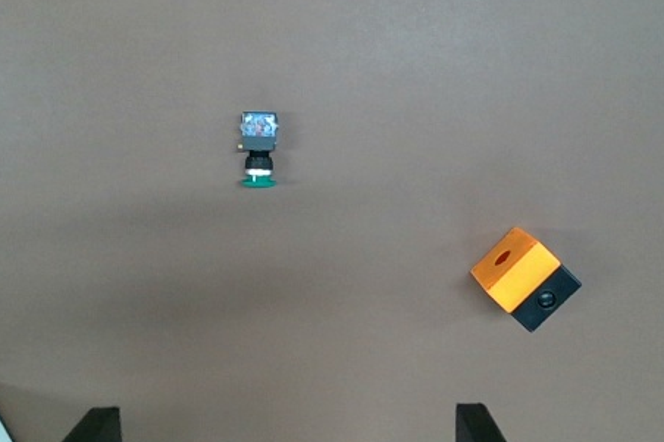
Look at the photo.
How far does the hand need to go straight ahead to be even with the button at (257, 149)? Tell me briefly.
Looks like 43 cm.
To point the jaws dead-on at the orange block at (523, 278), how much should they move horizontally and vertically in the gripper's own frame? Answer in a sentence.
Move 21 cm to the right and 6 cm down.
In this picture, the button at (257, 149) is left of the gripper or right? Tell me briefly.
Hmm, left.
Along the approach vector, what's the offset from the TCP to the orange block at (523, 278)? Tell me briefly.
Still 39 cm.
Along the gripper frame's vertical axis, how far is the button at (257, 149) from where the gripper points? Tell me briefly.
Roughly 7 cm up.
